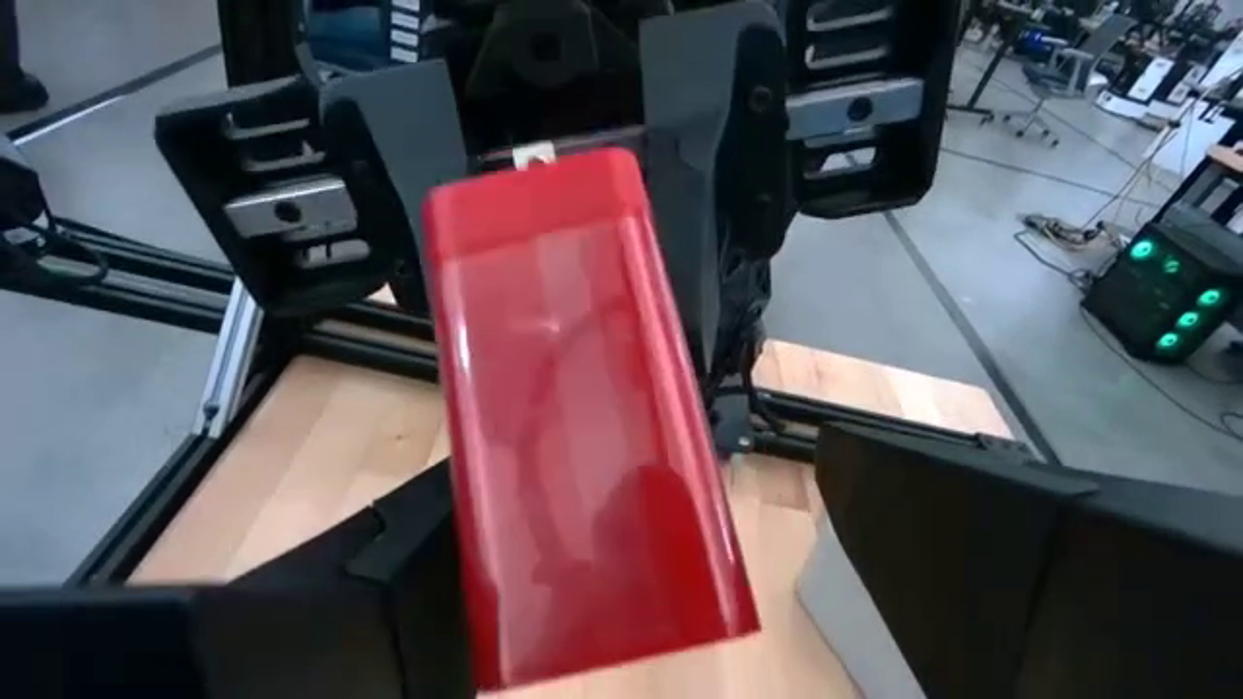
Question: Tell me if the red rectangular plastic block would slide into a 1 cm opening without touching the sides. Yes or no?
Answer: No

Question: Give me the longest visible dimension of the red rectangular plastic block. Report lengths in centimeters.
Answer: 6.1

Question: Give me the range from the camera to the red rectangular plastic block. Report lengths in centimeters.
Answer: 6.9

